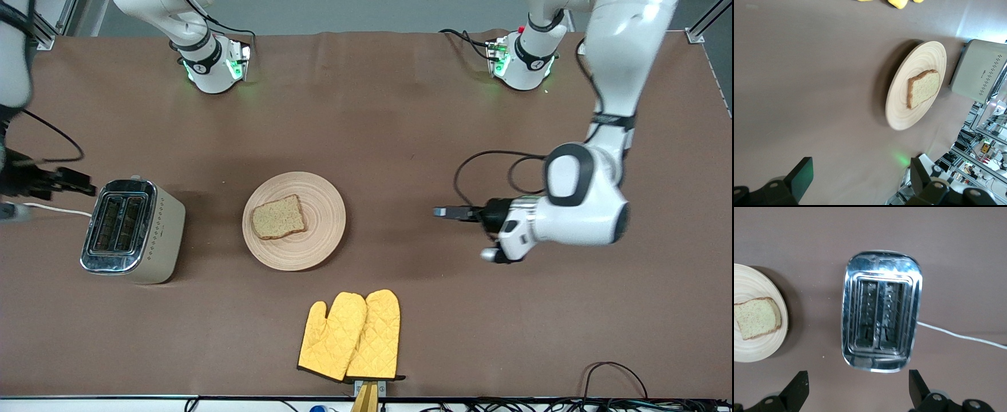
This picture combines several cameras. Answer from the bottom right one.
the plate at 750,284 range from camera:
496 mm
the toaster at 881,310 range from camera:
337 mm
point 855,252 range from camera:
489 mm
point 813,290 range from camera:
516 mm
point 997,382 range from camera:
548 mm
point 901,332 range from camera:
356 mm
